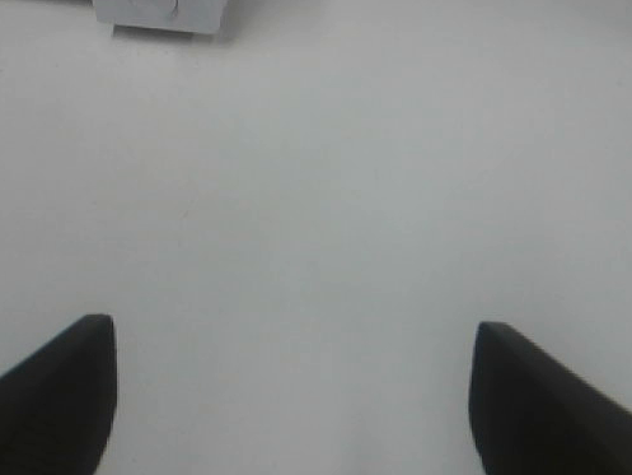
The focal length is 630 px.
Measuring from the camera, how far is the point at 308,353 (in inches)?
12.61

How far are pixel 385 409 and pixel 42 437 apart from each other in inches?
9.35

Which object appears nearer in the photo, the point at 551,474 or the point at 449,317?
the point at 551,474

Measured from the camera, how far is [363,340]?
1.067 ft

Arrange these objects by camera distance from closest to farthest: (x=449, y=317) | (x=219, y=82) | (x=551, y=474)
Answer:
(x=551, y=474)
(x=449, y=317)
(x=219, y=82)

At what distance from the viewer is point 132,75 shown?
410mm

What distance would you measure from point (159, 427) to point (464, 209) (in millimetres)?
201

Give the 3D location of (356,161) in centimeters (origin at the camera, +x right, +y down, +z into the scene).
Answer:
(2.5, -4.6, 38.1)

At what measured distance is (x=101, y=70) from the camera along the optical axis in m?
0.412

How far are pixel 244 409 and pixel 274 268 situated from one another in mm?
75

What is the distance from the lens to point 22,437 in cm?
8.2

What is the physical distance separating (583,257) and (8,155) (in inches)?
13.19

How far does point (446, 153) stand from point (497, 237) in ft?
0.203

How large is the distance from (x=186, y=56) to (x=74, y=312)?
0.190 metres

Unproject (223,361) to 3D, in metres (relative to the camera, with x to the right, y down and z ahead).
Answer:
(-0.046, 0.060, 0.316)

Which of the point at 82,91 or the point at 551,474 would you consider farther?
the point at 82,91

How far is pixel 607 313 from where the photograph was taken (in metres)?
0.342

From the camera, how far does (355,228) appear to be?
1.173 ft

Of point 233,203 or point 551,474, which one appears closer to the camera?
point 551,474

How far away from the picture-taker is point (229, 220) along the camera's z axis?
0.357m

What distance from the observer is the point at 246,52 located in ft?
1.396

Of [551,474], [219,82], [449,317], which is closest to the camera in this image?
[551,474]

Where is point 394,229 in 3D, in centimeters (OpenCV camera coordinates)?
(4.4, -0.4, 35.8)
